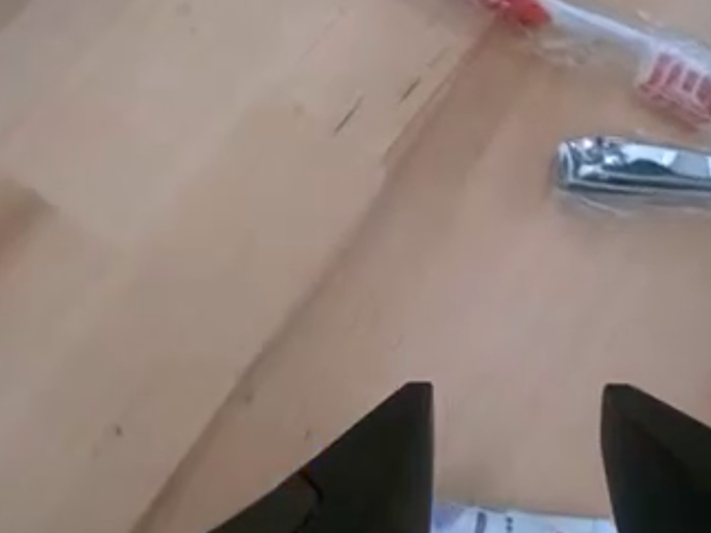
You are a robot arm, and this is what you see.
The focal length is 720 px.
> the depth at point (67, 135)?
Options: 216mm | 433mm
216mm
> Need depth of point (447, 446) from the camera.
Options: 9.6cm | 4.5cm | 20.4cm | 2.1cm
20.4cm
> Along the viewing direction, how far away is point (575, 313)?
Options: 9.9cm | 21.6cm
21.6cm
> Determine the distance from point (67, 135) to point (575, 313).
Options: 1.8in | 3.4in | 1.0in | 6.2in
6.2in
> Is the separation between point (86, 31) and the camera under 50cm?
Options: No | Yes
Yes
